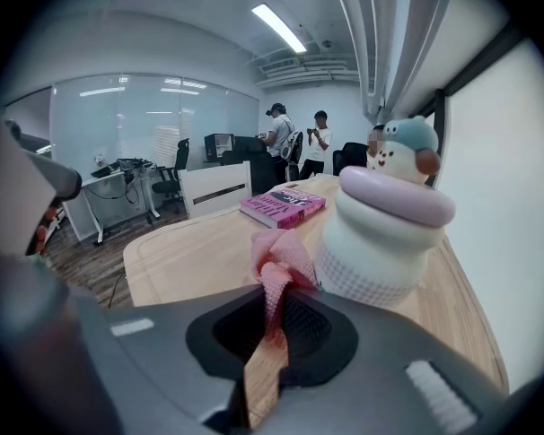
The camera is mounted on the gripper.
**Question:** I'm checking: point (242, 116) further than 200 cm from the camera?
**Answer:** yes

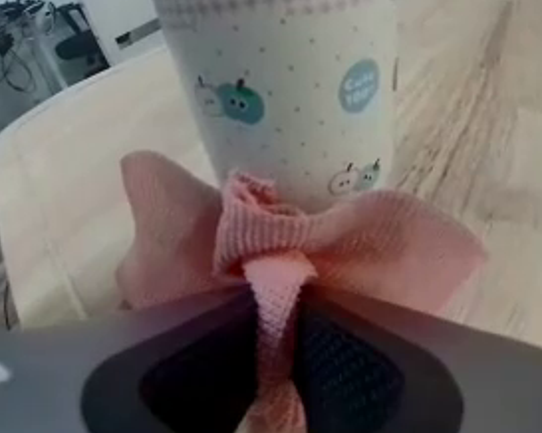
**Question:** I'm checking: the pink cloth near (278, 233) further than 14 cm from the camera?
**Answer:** no

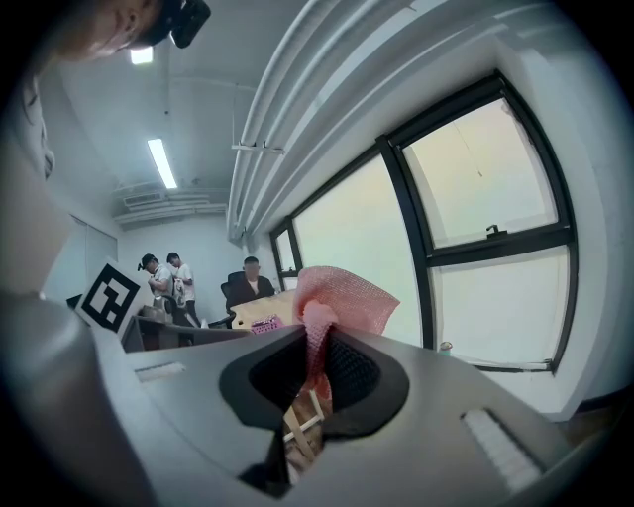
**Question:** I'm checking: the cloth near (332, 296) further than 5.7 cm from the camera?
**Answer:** yes

